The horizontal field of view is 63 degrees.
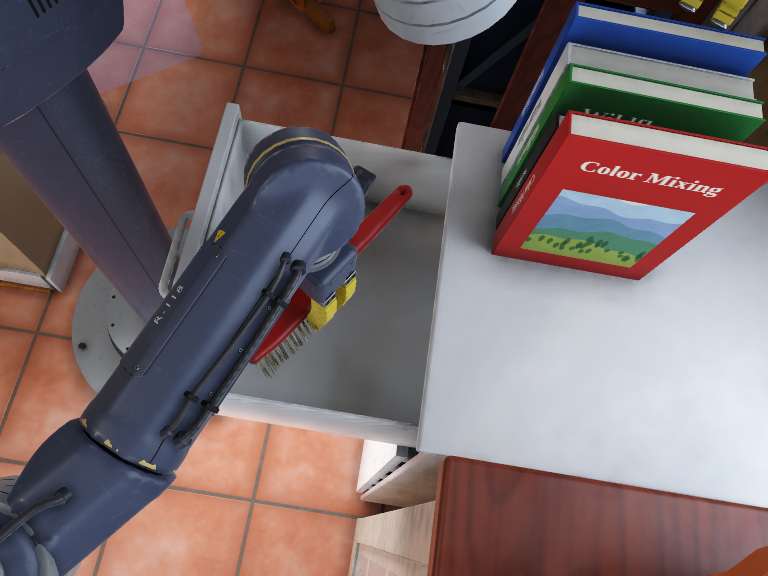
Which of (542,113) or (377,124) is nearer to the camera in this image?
(542,113)

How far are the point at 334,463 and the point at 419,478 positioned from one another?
0.804 metres

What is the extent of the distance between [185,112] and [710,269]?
1.666 meters

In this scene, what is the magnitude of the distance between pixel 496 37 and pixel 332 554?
1.266 m

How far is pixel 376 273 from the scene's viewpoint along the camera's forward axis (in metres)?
0.859

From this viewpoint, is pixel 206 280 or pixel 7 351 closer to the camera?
pixel 206 280

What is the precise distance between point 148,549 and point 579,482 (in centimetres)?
136.9

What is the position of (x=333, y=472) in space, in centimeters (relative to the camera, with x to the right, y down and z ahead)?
(-13.0, 47.4, 160.0)

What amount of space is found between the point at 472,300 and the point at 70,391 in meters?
1.328

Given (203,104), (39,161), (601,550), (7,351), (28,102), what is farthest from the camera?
(203,104)

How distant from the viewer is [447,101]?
1483 millimetres

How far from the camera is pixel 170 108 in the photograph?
6.368ft

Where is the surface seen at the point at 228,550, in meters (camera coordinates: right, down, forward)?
(-0.377, 0.636, 1.510)

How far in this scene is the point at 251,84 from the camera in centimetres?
200.4

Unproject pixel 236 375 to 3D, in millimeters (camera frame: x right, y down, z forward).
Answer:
(-106, 63, 450)

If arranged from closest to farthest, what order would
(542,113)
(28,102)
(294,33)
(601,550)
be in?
(601,550)
(542,113)
(28,102)
(294,33)

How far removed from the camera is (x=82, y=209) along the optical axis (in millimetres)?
939

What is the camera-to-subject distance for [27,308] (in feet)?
5.483

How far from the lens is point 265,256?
450 millimetres

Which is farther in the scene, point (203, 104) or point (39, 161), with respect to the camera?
point (203, 104)

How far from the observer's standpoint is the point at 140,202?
1038 millimetres

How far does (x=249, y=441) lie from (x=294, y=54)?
1.258 meters

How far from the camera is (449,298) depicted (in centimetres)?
66.3
